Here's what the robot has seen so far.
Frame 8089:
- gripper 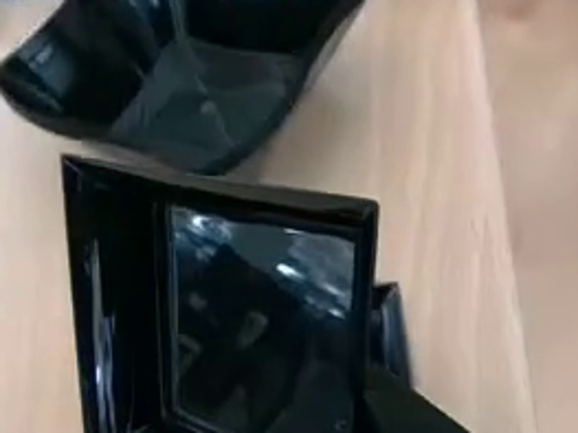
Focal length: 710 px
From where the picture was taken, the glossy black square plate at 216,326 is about 4.8 in away.
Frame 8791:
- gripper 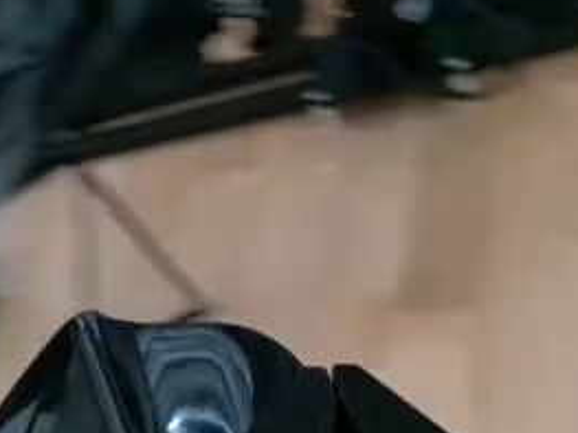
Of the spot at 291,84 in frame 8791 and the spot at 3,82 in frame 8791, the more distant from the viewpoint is the spot at 3,82 in frame 8791.
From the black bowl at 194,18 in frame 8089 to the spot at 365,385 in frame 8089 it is 7.5 in.
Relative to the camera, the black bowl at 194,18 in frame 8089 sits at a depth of 10.0 in.
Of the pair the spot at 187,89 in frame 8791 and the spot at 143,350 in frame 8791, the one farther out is the spot at 187,89 in frame 8791.
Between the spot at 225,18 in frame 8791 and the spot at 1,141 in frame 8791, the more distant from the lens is the spot at 1,141 in frame 8791.
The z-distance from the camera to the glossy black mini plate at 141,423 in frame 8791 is 5.5 in.
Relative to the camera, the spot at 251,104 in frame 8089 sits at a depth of 9.1 in.
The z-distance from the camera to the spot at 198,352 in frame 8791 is 5.7 in.
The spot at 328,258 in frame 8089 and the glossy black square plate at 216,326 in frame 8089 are 1.0 in apart.
